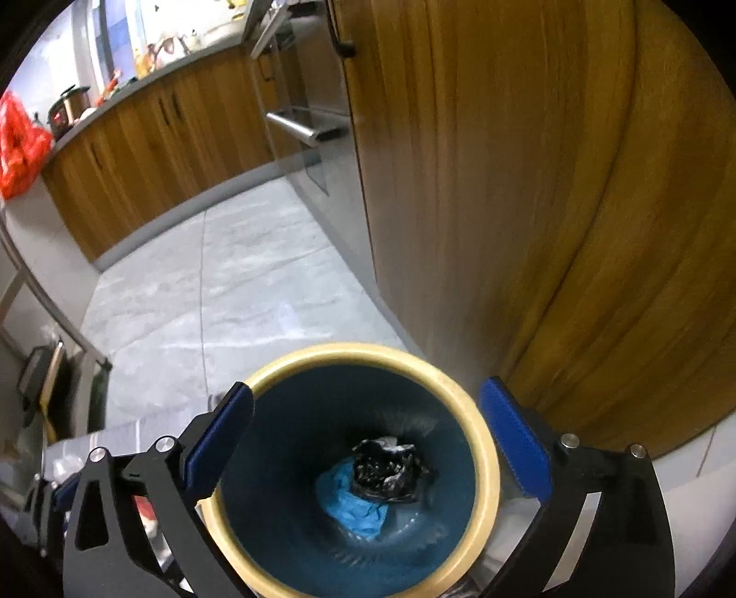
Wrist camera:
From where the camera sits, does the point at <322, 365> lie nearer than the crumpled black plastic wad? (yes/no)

Yes.

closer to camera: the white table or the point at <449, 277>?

I don't see any white table in this image.

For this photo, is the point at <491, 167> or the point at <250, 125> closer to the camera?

That would be the point at <491, 167>.

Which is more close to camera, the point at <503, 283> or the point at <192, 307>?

The closer one is the point at <503, 283>.

